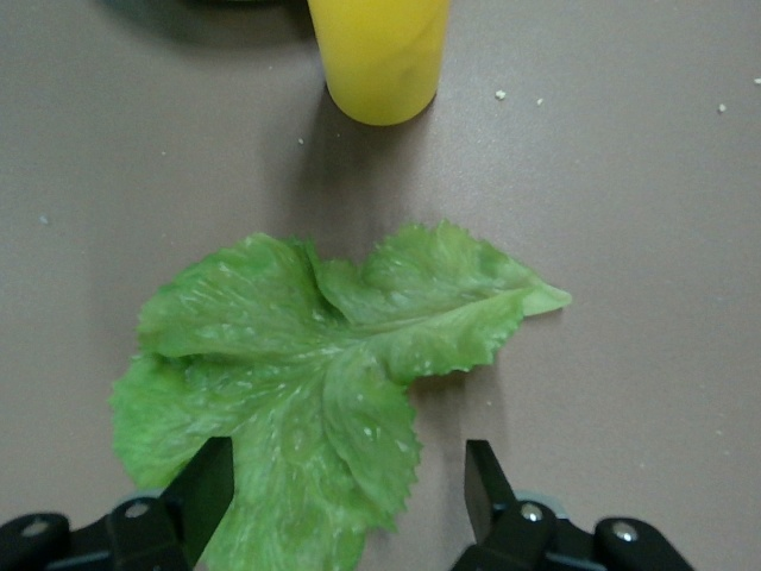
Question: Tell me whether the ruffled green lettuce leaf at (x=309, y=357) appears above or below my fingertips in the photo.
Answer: above

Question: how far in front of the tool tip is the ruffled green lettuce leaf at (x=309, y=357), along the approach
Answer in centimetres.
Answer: approx. 0.5cm

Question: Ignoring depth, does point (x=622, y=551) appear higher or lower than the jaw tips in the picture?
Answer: lower

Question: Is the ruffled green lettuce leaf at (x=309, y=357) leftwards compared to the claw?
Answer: yep

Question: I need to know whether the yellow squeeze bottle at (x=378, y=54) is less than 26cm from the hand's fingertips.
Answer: yep

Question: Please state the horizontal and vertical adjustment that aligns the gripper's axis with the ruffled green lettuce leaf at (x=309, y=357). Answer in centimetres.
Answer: left: 1.6cm; up: 3.4cm

